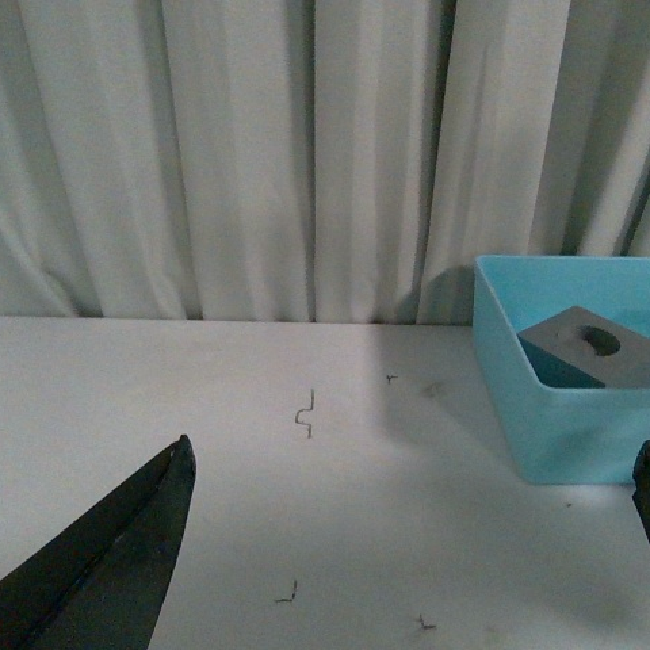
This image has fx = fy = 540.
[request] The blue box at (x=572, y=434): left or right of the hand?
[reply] right
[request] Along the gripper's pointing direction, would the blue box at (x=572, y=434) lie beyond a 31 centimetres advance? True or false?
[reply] false
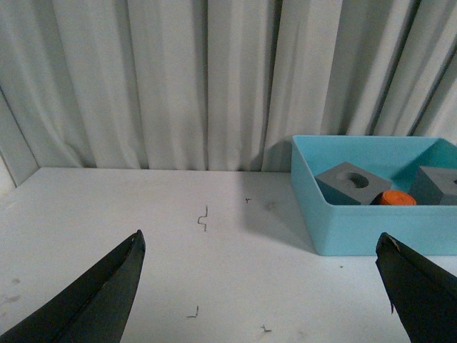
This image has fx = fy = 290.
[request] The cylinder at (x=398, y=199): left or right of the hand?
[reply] right
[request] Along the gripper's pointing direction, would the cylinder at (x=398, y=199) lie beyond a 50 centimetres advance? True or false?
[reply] false
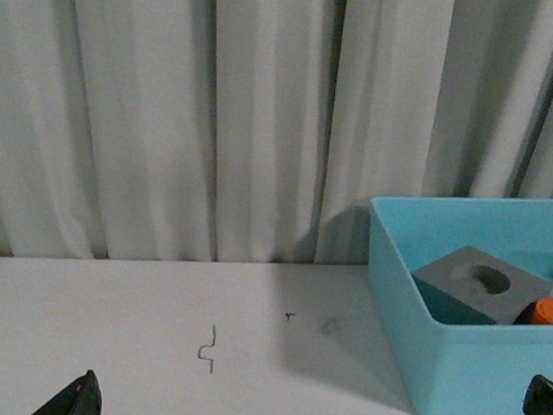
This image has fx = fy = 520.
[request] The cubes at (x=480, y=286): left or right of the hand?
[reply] right
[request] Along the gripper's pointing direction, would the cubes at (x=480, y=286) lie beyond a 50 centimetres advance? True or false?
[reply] false
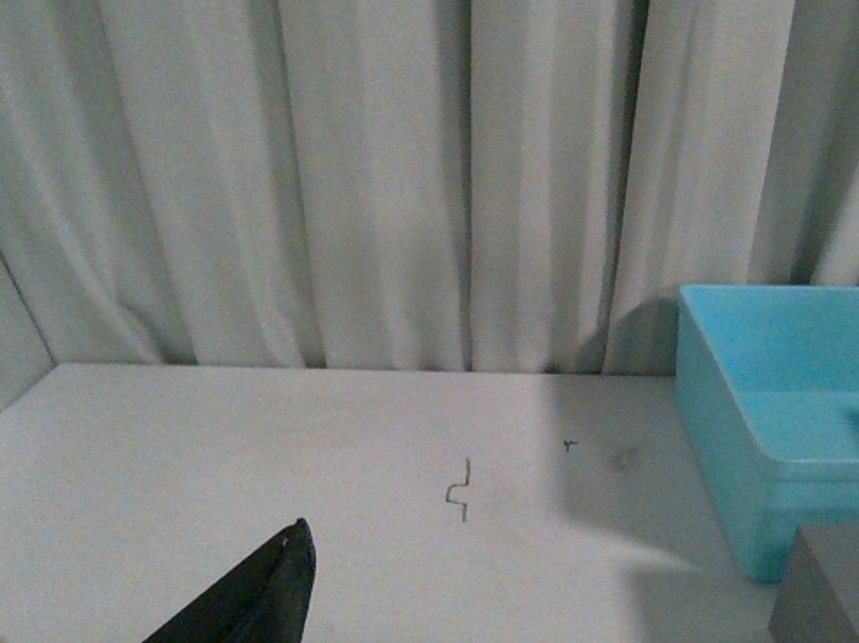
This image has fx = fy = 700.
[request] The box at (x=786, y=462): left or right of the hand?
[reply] right
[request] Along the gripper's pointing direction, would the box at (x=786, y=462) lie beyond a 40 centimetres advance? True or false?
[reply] false
